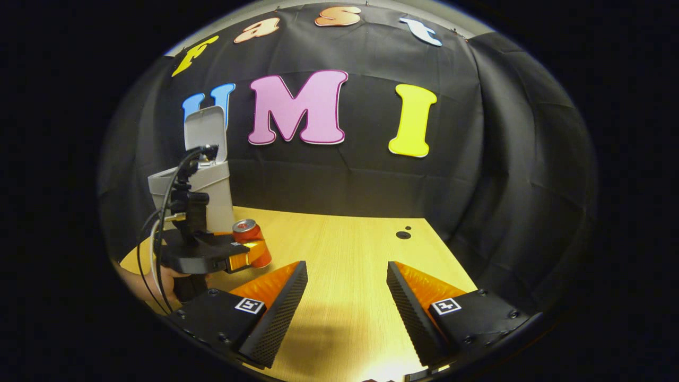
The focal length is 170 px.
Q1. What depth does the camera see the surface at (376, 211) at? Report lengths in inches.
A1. Roughly 25.6 inches.

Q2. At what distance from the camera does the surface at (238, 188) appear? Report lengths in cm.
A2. Maybe 61.1 centimetres.

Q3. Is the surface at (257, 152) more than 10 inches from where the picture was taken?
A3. Yes.

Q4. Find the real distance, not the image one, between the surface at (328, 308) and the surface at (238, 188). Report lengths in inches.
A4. roughly 23.9 inches

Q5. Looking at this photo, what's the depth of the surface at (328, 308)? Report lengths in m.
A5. Roughly 0.272 metres from the viewpoint.

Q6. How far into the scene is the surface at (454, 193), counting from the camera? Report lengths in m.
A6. It's 0.601 metres away.

